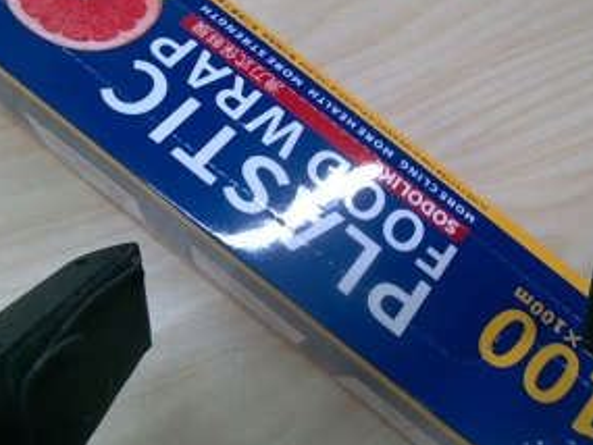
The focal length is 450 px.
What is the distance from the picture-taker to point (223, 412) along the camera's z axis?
0.435 ft

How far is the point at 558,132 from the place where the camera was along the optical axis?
0.192m

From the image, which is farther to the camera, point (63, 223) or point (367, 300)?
point (63, 223)

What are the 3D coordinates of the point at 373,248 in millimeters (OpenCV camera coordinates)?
(17, 6, 100)

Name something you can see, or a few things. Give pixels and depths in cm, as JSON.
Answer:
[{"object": "box", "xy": [327, 219], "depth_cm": 10.0}]

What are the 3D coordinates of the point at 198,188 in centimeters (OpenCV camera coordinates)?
(-2.1, -0.7, 9.9)

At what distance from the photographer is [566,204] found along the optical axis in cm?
18.0

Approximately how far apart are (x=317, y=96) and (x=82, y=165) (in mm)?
70

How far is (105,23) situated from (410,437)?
0.455 feet

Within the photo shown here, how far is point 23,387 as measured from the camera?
0.189 ft

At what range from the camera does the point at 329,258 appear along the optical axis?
0.321ft

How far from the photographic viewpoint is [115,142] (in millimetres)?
100

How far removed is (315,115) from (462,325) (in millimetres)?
59

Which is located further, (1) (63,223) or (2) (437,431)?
(1) (63,223)

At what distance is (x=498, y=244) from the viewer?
0.105 metres

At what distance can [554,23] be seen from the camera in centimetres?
21.4

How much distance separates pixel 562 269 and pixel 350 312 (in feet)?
0.182

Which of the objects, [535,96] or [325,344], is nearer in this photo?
[325,344]
